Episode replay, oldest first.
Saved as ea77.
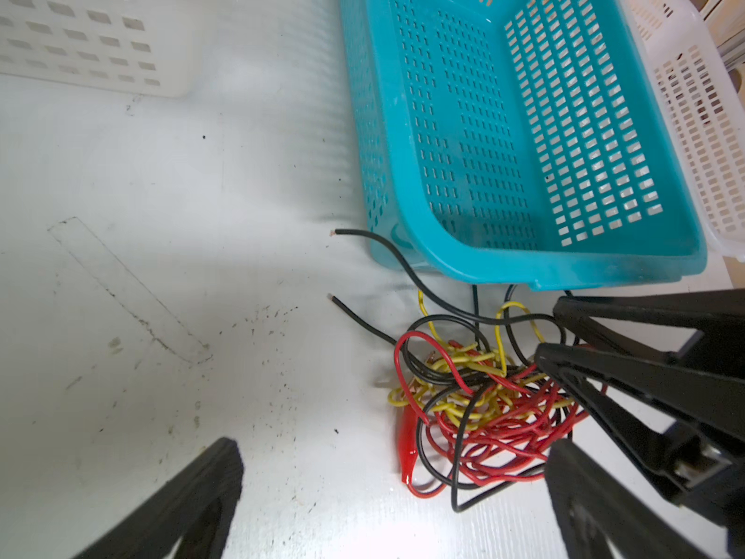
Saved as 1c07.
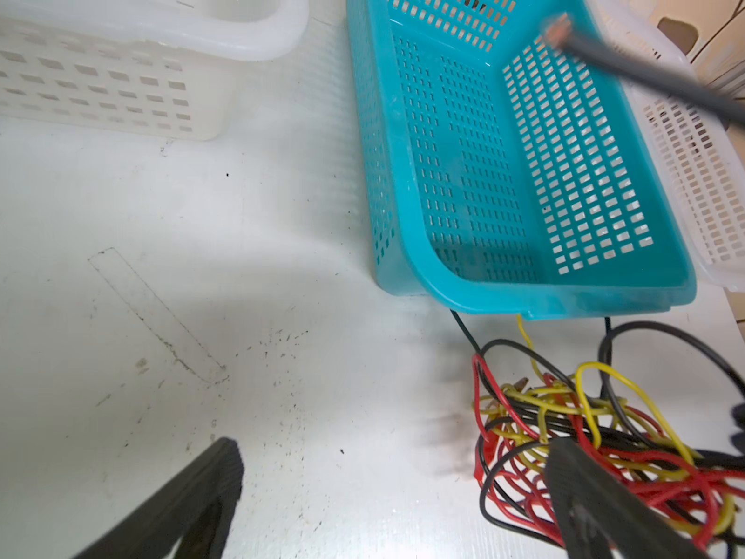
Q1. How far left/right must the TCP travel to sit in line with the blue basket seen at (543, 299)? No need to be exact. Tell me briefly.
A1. About 7 centimetres right.

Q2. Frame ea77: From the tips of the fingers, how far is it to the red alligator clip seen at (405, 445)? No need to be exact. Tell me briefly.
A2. 11 centimetres away.

